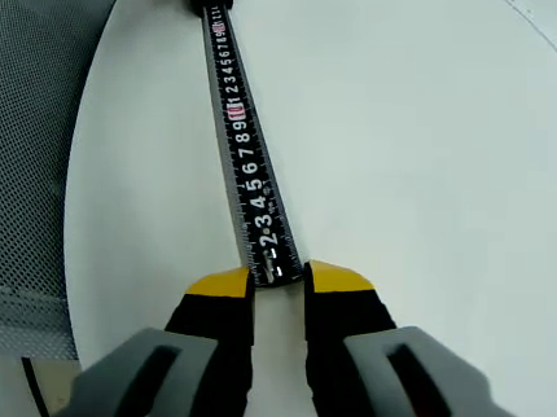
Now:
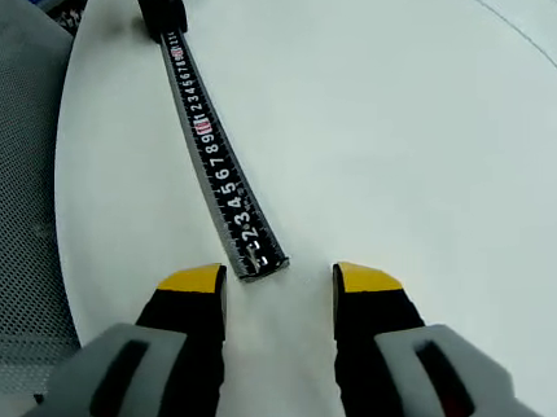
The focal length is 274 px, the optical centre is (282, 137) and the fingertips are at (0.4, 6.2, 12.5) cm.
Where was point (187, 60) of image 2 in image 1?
[228, 37]
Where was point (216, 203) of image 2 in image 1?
[238, 200]
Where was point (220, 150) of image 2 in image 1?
[251, 141]
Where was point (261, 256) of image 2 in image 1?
[277, 267]
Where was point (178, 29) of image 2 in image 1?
[222, 4]
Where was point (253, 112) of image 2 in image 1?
[291, 103]
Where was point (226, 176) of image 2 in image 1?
[253, 171]
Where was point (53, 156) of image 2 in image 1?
[76, 115]
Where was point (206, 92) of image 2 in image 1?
[244, 74]
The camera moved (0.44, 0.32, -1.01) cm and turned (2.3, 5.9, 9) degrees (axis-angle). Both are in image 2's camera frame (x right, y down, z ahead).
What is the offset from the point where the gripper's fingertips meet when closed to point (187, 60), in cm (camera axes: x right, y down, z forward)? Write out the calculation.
Match in image 1: (228, 37)
Lens distortion: small
Corrected for the turn = (228, 37) rotated by (-2.3, -5.9, -9) degrees = (184, 59)
Disparity in x = 184 - 187 = -3 px, too small to triangulate
Estimated depth: about 22.4 cm
Right of the camera: about -8.3 cm
Down from the camera: about -6.8 cm
Offset = (right, down, depth) - fingertips = (-8.3, -6.8, 22.4) - (0.4, 6.2, 12.5) = (-8.7, -13.0, 9.9) cm
Between the fingers? no
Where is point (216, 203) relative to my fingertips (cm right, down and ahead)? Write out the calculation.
Match in image 1: (238, 200)
Lens distortion: too large to triangulate
Estimated depth: about 14.6 cm
Right of the camera: about -3.6 cm
Down from the camera: about 3.7 cm
Offset = (right, down, depth) - fingertips = (-3.6, 3.7, 14.6) - (0.4, 6.2, 12.5) = (-4.0, -2.5, 2.1) cm
Between the fingers? no
